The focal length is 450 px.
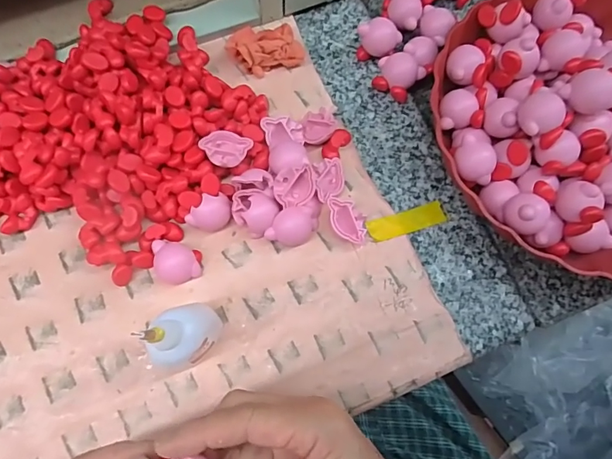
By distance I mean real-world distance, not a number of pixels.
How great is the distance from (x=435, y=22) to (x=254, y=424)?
1.149ft

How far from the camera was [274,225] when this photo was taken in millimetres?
317

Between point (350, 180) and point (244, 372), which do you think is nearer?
point (244, 372)

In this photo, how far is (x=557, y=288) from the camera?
34.1 centimetres

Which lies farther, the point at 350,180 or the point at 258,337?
the point at 350,180

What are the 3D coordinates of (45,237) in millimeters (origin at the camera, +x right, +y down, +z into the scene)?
(-190, 6, 327)

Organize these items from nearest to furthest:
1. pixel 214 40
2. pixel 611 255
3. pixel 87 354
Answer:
1. pixel 87 354
2. pixel 611 255
3. pixel 214 40

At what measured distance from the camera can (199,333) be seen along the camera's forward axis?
0.266m

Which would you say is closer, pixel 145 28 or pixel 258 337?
pixel 258 337

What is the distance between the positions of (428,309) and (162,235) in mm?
198

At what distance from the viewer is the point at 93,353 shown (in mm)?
304

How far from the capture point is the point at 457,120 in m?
0.346

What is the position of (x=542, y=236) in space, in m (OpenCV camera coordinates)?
(0.169, 0.005, 0.318)

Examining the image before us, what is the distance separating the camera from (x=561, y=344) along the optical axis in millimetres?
1008

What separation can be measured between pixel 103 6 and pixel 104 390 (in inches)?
11.64

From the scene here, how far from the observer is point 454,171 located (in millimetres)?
318

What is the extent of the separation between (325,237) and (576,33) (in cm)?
24.6

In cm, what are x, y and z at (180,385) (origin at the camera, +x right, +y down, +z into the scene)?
(-8.4, 10.5, 30.1)

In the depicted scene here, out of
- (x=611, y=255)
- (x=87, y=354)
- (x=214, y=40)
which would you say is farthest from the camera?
(x=214, y=40)

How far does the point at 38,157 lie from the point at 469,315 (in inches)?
12.79

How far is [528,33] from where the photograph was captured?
366 mm

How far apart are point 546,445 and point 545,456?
2.1cm

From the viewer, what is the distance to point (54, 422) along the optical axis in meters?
0.292
